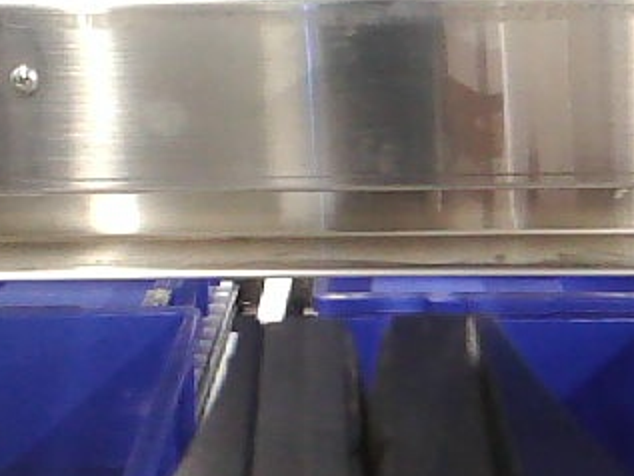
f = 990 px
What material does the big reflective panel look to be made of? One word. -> Metal
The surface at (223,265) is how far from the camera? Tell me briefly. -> The surface at (223,265) has a depth from the camera of 35.8 centimetres.
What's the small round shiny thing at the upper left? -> It's a screw head set in the metal panel.
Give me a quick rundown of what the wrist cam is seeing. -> A shiny brushed-metal panel spans the top of the view, with a screw head near its left end. Below it are blue plastic bins on the left and right, with a narrow gap between them. Dark, blurry gripper fingers stick up from the bottom edge.
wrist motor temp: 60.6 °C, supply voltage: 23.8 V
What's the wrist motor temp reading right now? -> 60.6 °C
